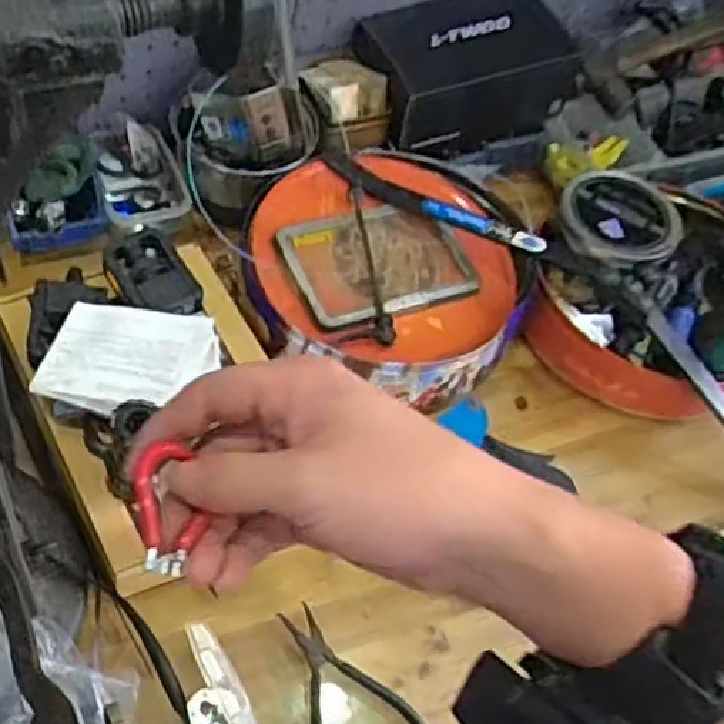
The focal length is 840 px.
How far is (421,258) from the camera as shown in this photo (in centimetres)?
93.1

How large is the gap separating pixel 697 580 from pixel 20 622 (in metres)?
0.291

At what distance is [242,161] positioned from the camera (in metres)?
0.954

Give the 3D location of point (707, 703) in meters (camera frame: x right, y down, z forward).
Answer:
(0.110, 0.116, 0.301)

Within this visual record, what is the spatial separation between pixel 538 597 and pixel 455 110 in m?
0.825

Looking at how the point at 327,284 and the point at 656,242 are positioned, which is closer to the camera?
the point at 327,284

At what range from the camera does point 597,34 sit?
1207 millimetres

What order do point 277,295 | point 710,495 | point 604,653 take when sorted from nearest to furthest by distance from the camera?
point 604,653, point 277,295, point 710,495

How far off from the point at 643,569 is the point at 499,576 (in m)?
0.044

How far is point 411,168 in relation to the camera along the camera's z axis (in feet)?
3.259

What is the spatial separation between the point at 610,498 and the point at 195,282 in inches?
19.01

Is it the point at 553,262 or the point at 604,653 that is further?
the point at 553,262

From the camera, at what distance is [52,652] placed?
61.8 cm

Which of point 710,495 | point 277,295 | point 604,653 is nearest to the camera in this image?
point 604,653

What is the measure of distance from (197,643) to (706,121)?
92.7 centimetres

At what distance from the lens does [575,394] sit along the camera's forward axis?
3.162ft

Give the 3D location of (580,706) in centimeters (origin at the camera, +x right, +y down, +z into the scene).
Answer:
(7.7, 12.8, 32.2)

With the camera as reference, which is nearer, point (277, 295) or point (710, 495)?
point (277, 295)

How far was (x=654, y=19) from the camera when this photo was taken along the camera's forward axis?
1216 mm

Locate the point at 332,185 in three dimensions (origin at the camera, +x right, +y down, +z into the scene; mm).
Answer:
(-42, -180, 938)

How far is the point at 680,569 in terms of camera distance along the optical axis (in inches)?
12.02

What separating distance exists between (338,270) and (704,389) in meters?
0.373

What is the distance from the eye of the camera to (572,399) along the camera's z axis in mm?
961
